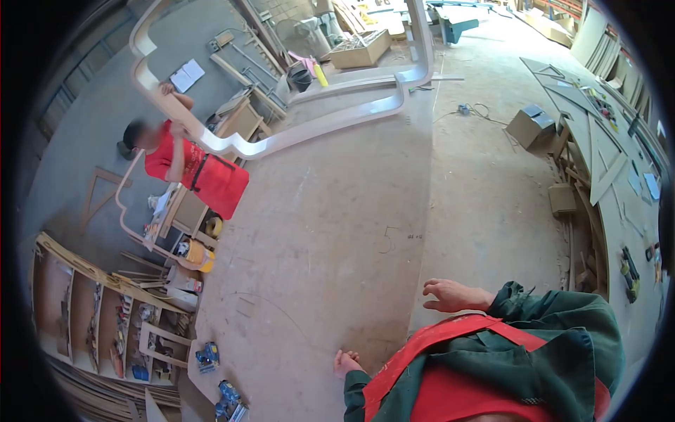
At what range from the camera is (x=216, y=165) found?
1344mm

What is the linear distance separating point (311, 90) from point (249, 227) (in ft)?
4.108

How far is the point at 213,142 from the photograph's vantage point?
1.130m

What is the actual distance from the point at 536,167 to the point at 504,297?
1.998 meters

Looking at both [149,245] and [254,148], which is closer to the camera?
[254,148]

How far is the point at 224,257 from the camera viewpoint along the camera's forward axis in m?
0.970

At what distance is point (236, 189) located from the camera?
1546 millimetres

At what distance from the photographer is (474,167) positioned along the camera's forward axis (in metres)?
1.664

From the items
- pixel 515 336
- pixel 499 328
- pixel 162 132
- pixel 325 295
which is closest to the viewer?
pixel 515 336

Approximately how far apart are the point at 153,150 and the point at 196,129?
0.337m

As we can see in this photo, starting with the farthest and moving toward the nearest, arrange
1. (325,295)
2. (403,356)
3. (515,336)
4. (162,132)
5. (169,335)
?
(169,335)
(162,132)
(325,295)
(403,356)
(515,336)

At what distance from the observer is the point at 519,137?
5.149 ft

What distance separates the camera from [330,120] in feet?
3.954

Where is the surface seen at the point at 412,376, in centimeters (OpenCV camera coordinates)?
(9.4, 22.0, 23.5)

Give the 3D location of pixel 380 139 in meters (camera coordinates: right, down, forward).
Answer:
(0.173, -0.395, 1.011)

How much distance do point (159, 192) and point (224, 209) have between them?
1.211 m

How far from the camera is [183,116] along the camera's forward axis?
2.969 feet

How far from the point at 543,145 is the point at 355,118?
2035mm

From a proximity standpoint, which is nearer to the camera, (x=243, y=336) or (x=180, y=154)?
(x=243, y=336)

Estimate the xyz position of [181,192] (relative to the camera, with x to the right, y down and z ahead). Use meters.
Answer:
(-1.607, -0.269, 1.663)

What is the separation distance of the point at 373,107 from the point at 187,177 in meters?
1.347

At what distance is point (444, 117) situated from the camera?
199.6 cm

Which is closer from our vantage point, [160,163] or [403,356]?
[403,356]
